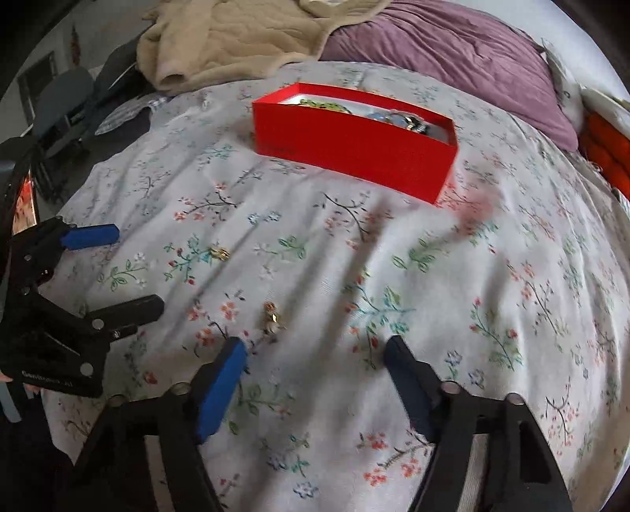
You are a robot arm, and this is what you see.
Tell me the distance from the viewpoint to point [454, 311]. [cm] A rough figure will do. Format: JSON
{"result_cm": 13}
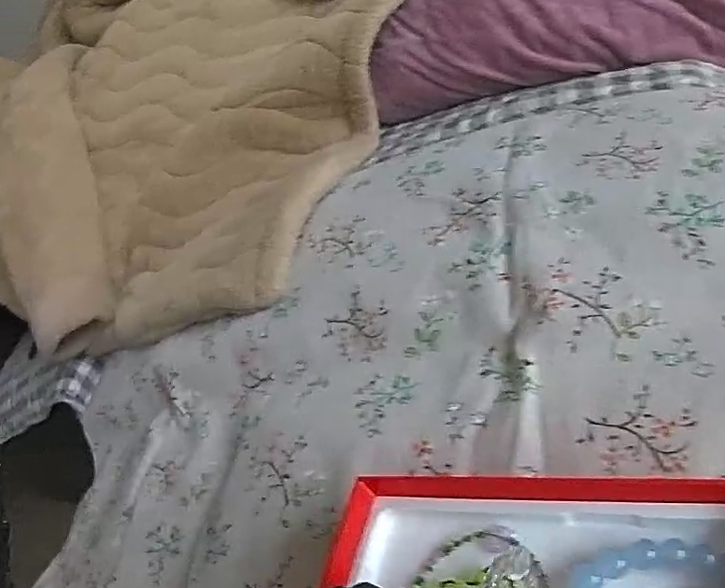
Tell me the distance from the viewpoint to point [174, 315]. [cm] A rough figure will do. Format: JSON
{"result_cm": 53}
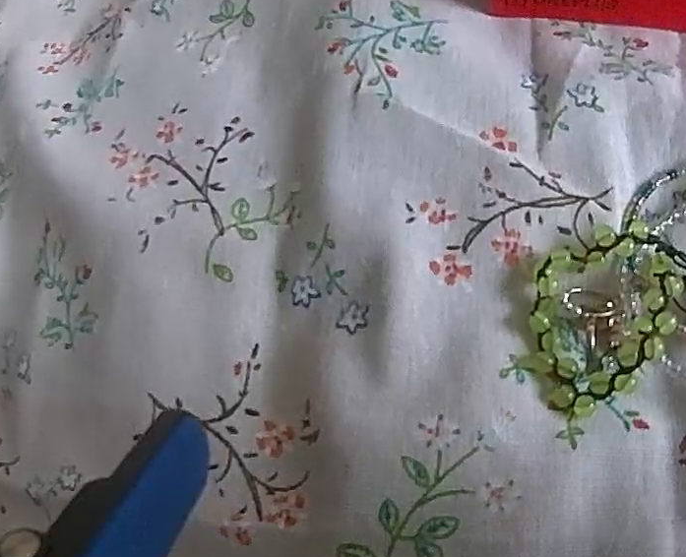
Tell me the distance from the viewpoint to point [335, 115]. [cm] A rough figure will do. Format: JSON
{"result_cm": 19}
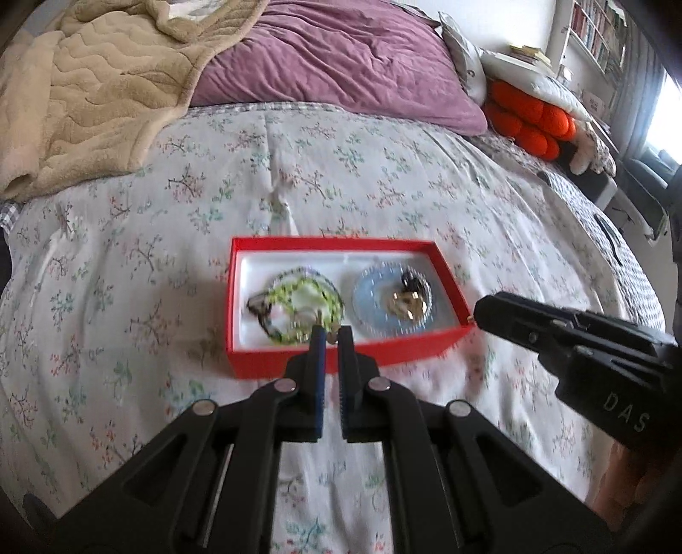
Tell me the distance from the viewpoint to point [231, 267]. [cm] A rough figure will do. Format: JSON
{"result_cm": 17}
